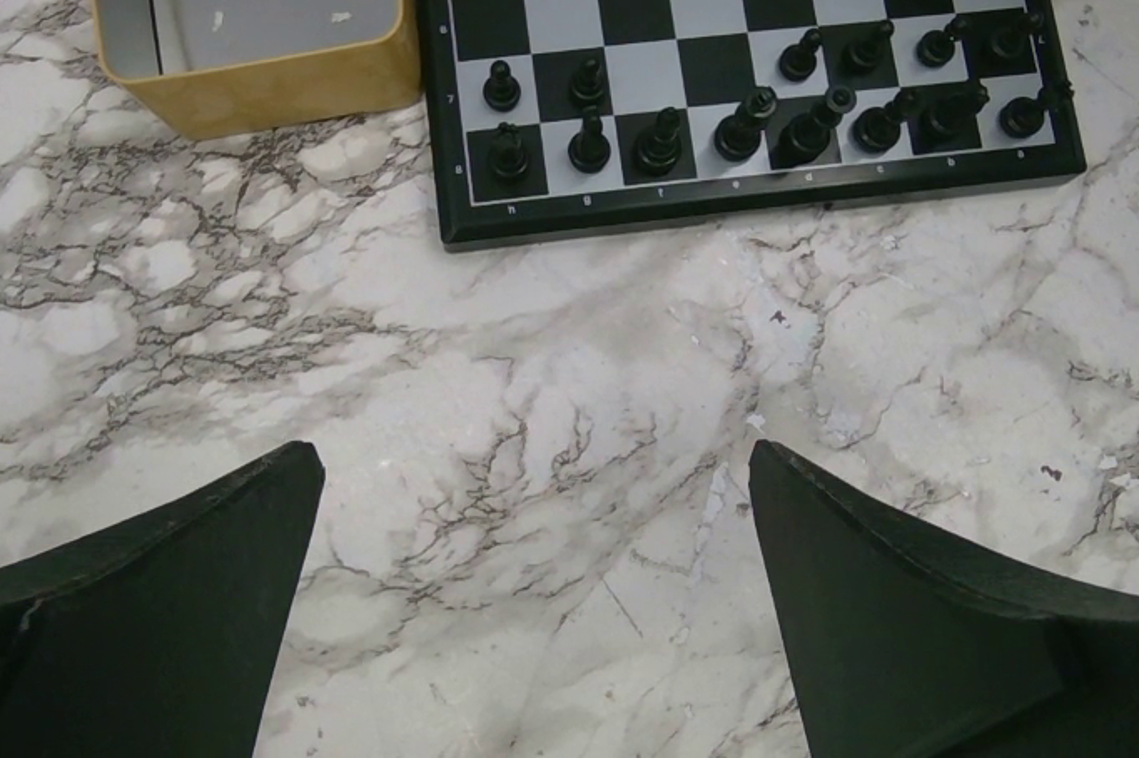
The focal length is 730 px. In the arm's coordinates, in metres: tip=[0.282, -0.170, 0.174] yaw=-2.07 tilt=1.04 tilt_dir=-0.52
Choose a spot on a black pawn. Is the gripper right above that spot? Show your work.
Black pawn: at (799, 55)
Where the gripper would land: (537, 473)
Gap right in the image ≈ 0.110 m
Gap up in the image ≈ 0.172 m
Image right, in the arm's axes = (cos(yaw), sin(yaw)) = (cos(-2.07), sin(-2.07)) = (-0.479, -0.878)
Image up, in the arm's axes = (-sin(yaw), cos(yaw)) = (0.878, -0.479)
Move = gap right × image right + gap up × image up = 0.110 × (-0.479, -0.878) + 0.172 × (0.878, -0.479) = (0.098, -0.179) m
New position = tip + move = (0.282, -0.170) + (0.098, -0.179) = (0.380, -0.349) m
Length of the move = √(0.098² + (-0.179)²) = 0.204 m
Lined up (within 0.02 m)? 0.204 ≥ 0.02, so no
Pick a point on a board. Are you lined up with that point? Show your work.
Board: at (687, 22)
Where the gripper would land: (537, 473)
Gap right in the image ≈ 0.066 m
Gap up in the image ≈ 0.193 m
Image right, in the arm's axes = (cos(yaw), sin(yaw)) = (cos(-2.07), sin(-2.07)) = (-0.479, -0.878)
Image up, in the arm's axes = (-sin(yaw), cos(yaw)) = (0.878, -0.479)
Move = gap right × image right + gap up × image up = 0.066 × (-0.479, -0.878) + 0.193 × (0.878, -0.479) = (0.138, -0.150) m
New position = tip + move = (0.282, -0.170) + (0.138, -0.150) = (0.420, -0.320) m
Length of the move = √(0.138² + (-0.150)²) = 0.204 m
Lined up (within 0.02 m)? 0.204 ≥ 0.02, so no
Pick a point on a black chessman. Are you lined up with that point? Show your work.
Black chessman: at (740, 127)
Where the gripper would land: (537, 473)
Gap right in the image ≈ 0.082 m
Gap up in the image ≈ 0.134 m
Image right, in the arm's axes = (cos(yaw), sin(yaw)) = (cos(-2.07), sin(-2.07)) = (-0.479, -0.878)
Image up, in the arm's axes = (-sin(yaw), cos(yaw)) = (0.878, -0.479)
Move = gap right × image right + gap up × image up = 0.082 × (-0.479, -0.878) + 0.134 × (0.878, -0.479) = (0.078, -0.136) m
New position = tip + move = (0.282, -0.170) + (0.078, -0.136) = (0.360, -0.306) m
Length of the move = √(0.078² + (-0.136)²) = 0.157 m
Lined up (within 0.02 m)? 0.157 ≥ 0.02, so no
